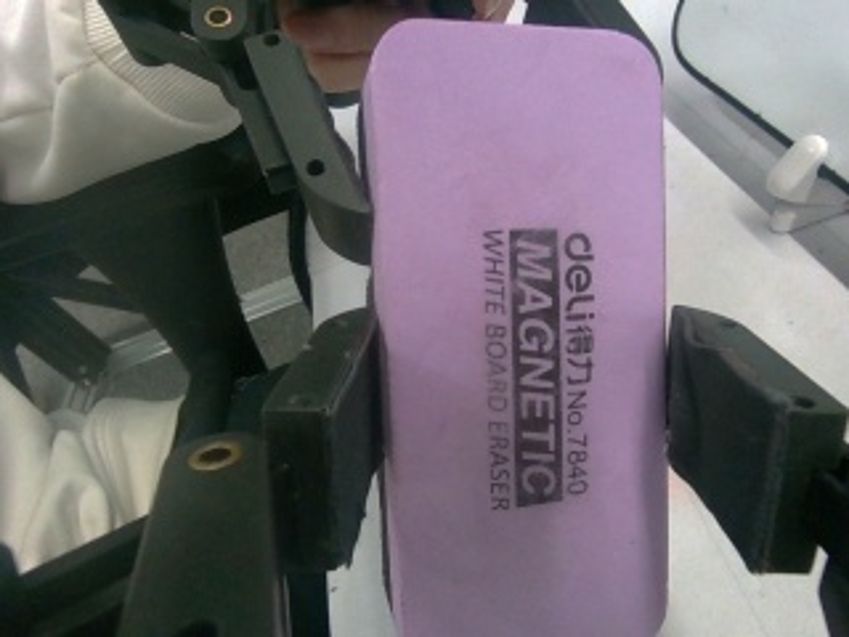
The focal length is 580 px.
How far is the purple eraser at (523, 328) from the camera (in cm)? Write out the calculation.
Real size ≈ 4.3 cm
Edges: (383, 331), (664, 327)
Size in pixels = √((664 − 383)² + (331 − 327)²) = 281 px
Depth = focal length × real size / size in pixels = 580 × 4.3 / 281 = 8.9 cm
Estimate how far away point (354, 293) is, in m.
0.260
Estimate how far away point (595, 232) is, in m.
0.084
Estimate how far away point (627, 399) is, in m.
0.088
